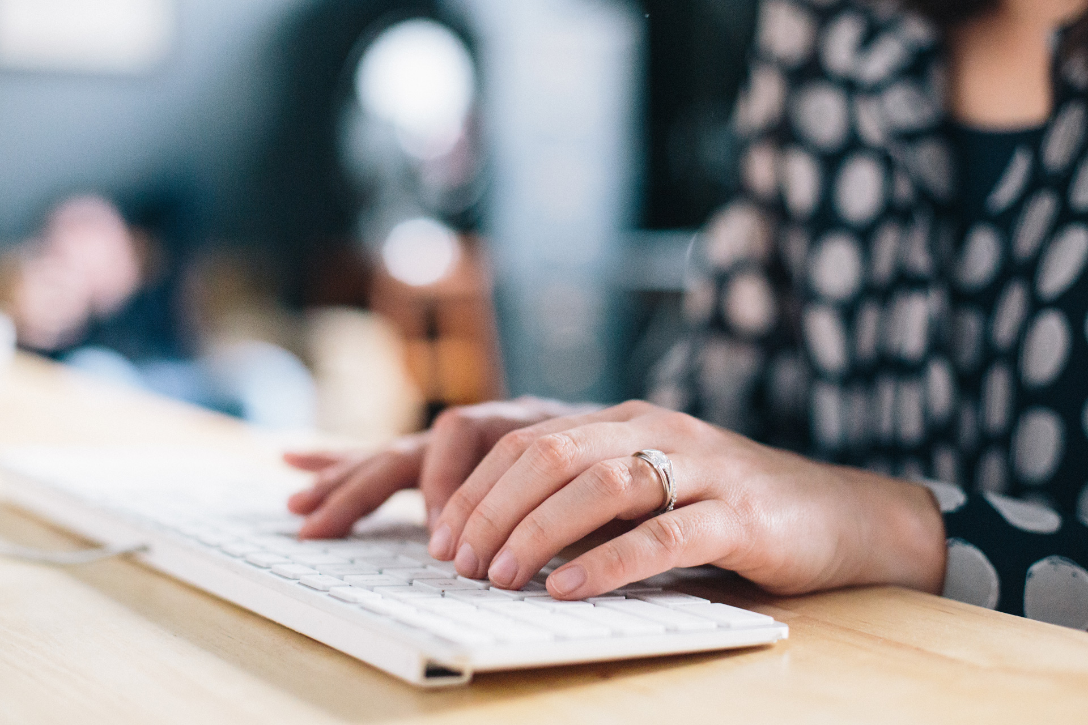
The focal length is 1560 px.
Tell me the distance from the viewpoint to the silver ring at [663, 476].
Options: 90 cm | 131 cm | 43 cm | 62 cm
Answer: 43 cm
